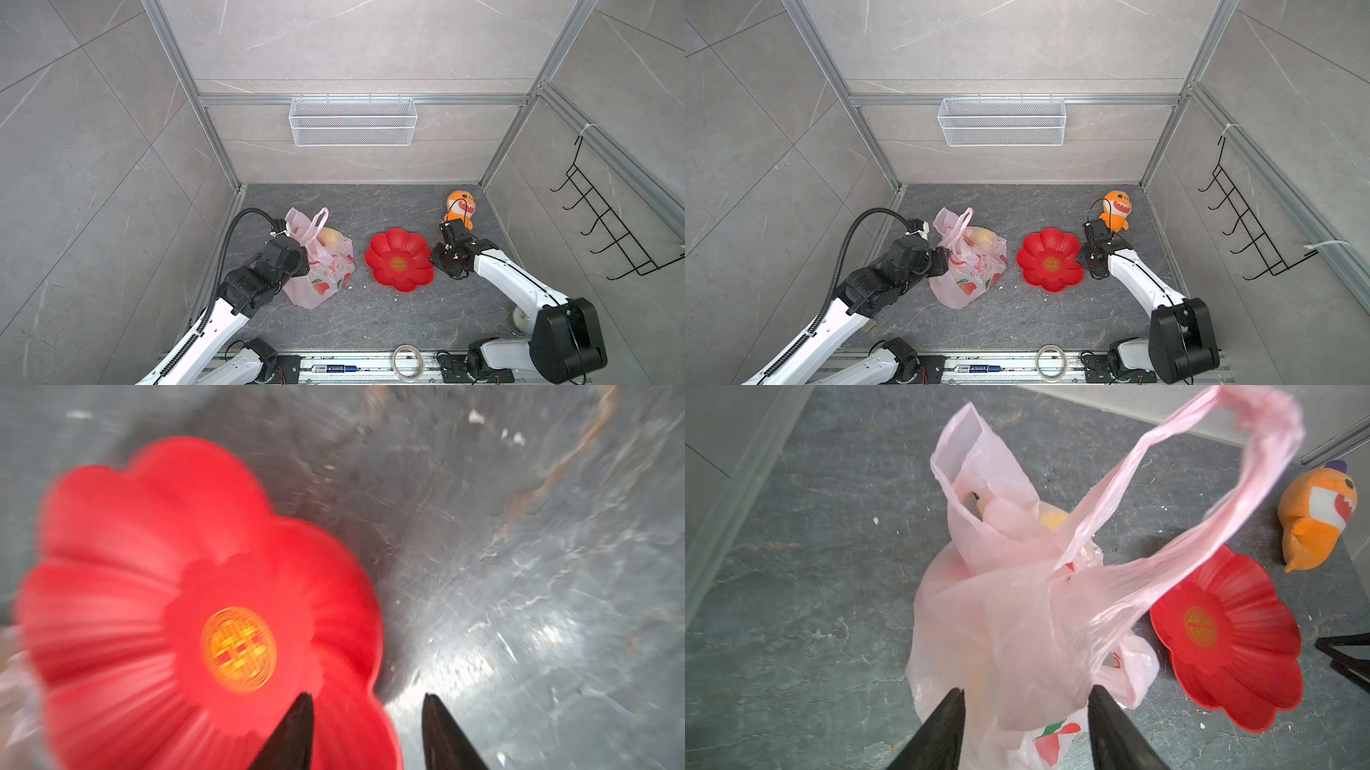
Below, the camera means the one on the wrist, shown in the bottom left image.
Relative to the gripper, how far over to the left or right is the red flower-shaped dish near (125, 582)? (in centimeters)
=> 17.1 cm to the left
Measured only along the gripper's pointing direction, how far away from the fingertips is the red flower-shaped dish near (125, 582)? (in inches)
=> 4.0 in
